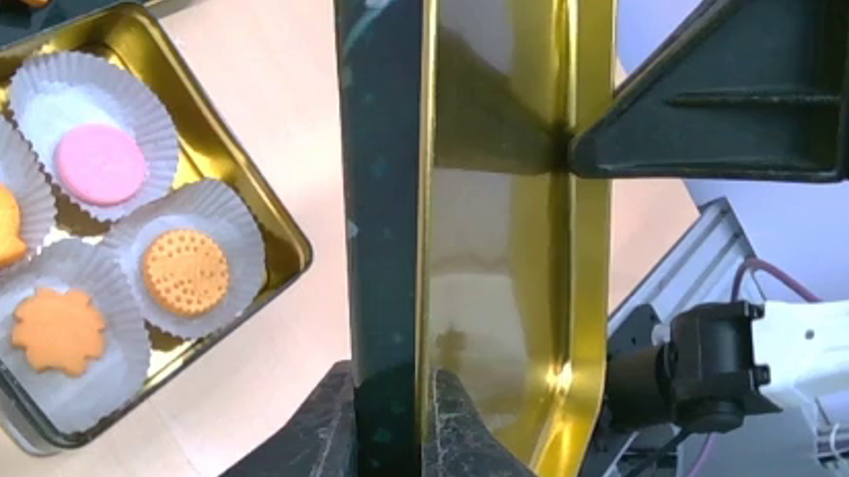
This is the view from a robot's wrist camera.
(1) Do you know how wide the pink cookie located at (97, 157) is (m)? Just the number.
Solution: 0.044
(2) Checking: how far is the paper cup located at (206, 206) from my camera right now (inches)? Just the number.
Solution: 17.6
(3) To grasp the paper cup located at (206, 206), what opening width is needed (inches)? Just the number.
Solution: 3.0
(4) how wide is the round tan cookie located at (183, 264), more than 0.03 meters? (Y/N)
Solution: Y
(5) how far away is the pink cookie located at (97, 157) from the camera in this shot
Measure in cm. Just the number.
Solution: 42.4
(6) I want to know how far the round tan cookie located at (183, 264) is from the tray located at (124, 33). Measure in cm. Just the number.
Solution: 12.9
